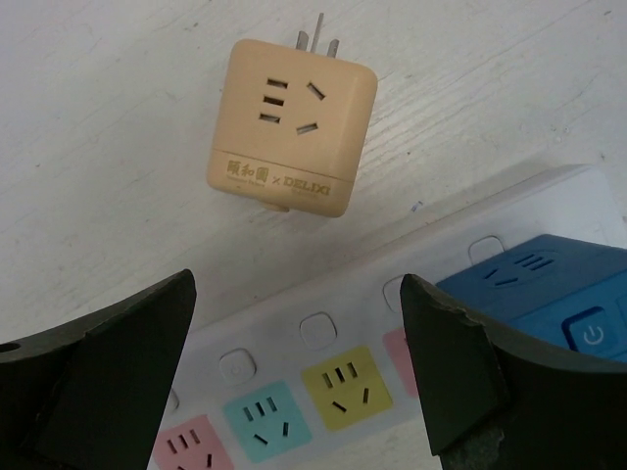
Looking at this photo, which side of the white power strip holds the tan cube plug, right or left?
left
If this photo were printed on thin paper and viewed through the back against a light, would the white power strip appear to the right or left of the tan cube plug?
left
